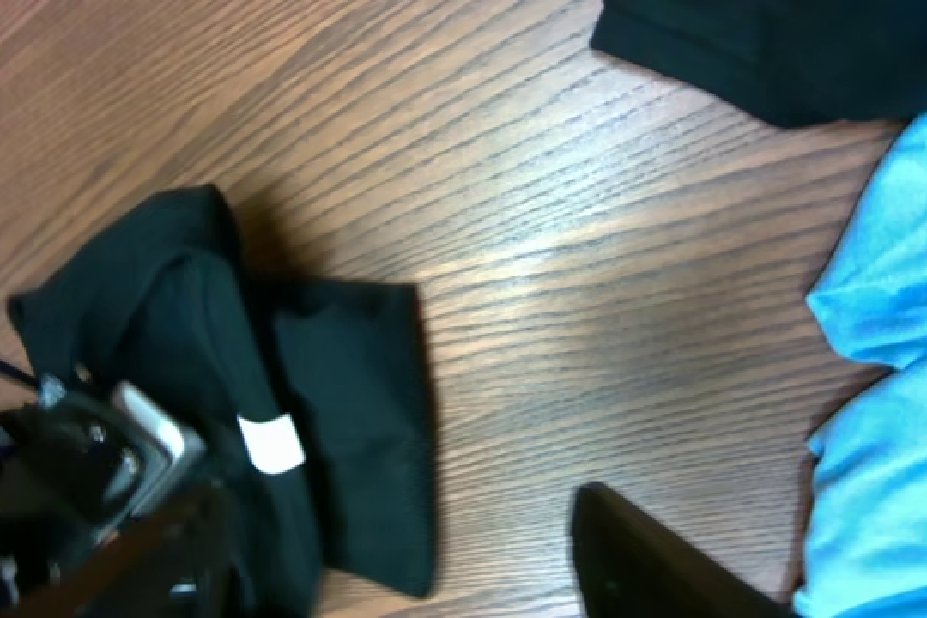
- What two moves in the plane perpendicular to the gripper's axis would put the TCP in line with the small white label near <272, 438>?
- 58mm to the left, 88mm down
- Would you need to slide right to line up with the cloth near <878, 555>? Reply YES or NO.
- YES
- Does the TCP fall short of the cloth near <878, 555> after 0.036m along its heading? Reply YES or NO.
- YES
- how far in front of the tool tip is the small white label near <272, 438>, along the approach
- 132mm
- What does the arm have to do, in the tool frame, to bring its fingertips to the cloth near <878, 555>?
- 176mm to the right, 96mm down, 77mm forward
